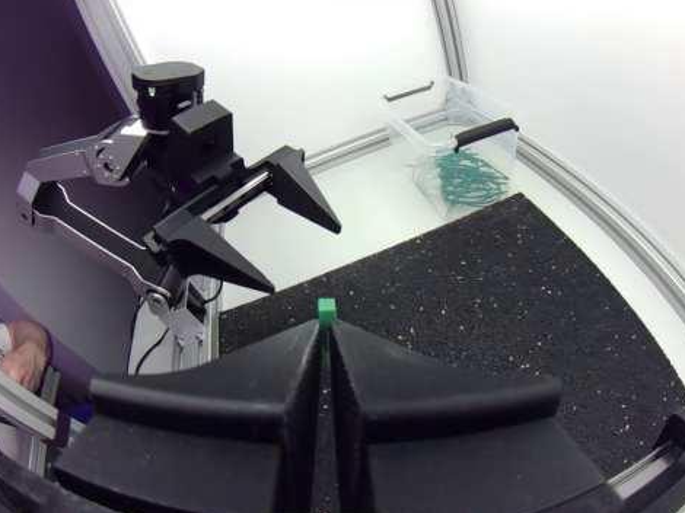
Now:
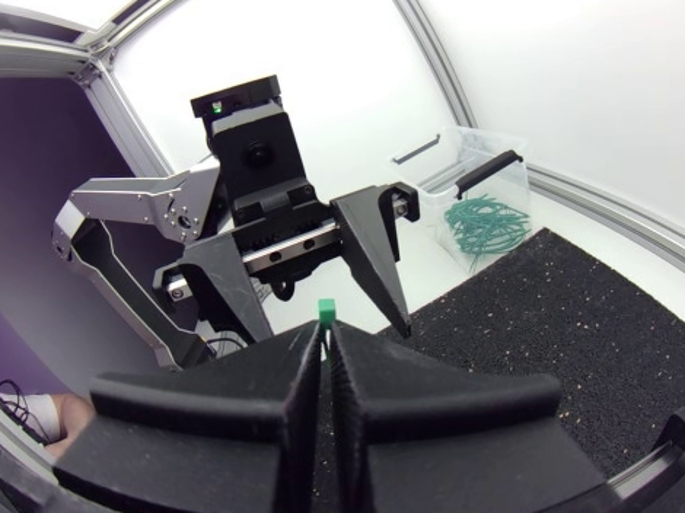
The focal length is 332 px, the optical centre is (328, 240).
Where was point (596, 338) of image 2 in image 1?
[557, 305]
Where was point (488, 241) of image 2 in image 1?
[467, 193]
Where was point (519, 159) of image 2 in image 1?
[515, 128]
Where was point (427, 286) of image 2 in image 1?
[403, 223]
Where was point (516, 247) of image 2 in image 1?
[492, 204]
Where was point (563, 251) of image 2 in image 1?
[535, 219]
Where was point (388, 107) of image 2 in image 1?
[385, 43]
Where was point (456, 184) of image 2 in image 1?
[454, 138]
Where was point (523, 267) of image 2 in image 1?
[497, 225]
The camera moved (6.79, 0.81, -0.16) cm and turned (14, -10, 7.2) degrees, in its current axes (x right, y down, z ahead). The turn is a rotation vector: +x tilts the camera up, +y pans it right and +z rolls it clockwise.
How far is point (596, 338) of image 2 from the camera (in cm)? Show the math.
Same point in image 1: (557, 305)
Lens distortion: too large to triangulate
Depth ≈ 27.9 cm
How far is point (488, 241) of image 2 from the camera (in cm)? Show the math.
Same point in image 1: (467, 193)
Lens distortion: too large to triangulate
Depth ≈ 49.9 cm
